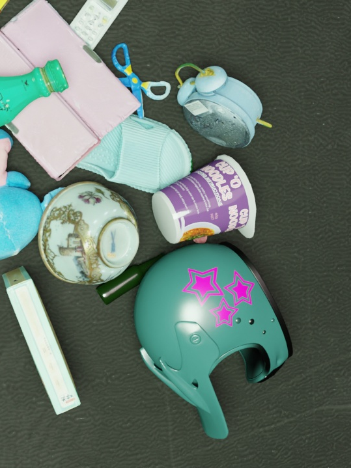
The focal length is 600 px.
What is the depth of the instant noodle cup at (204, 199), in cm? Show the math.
Edges: (151, 199), (255, 199)
Actual span ≈ 15.8 cm
Span in pixels = 255 - 151 = 104 px
Depth = focal length * actual span / span in pixels = 600 * 15.8 / 104 = 91.2 cm
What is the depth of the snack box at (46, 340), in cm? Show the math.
Edges: (13, 269), (69, 410)
Actual span ≈ 22.3 cm
Span in pixels = sqrt((69 - 13)^2 + (410 - 269)^2) = 152 px
Depth = focal length * actual span / span in pixels = 600 * 22.3 / 152 = 88.0 cm
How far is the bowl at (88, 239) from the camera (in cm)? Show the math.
Edges: (88, 181), (88, 284)
Actual span ≈ 15.2 cm
Span in pixels = 284 - 181 = 103 px
Depth = focal length * actual span / span in pixels = 600 * 15.2 / 103 = 88.5 cm
